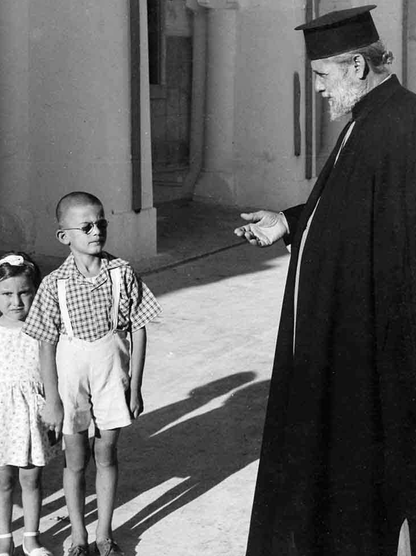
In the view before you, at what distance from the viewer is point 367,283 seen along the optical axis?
11.1 feet

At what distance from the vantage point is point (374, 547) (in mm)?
3497

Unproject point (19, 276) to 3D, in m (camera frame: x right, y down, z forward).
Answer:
(-0.67, 0.00, 3.89)

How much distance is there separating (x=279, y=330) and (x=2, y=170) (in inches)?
251

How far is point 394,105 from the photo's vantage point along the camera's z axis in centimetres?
346

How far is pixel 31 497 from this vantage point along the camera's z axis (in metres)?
3.89

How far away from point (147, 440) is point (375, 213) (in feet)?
7.55

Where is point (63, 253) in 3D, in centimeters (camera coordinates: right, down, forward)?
(-126, -21, 949)

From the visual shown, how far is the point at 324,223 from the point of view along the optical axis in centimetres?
348

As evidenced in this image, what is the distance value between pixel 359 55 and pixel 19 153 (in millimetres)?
6373

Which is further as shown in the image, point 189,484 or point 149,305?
point 189,484

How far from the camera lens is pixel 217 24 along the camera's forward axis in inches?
503

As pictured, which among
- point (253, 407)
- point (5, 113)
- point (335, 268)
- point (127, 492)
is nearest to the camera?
point (335, 268)

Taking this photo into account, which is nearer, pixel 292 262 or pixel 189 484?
pixel 292 262

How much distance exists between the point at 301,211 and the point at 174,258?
6.17m

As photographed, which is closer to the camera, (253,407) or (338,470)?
(338,470)

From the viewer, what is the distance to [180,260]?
9.81 m

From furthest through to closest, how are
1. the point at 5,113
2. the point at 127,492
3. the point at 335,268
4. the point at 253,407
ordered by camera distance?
the point at 5,113 > the point at 253,407 > the point at 127,492 > the point at 335,268

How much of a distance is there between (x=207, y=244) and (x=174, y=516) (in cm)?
644

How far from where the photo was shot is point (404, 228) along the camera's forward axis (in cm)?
333

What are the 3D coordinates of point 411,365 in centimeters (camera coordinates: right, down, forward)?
(63, 27, 339)

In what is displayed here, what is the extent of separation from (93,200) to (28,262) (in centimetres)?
34

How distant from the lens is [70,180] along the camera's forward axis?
30.6ft
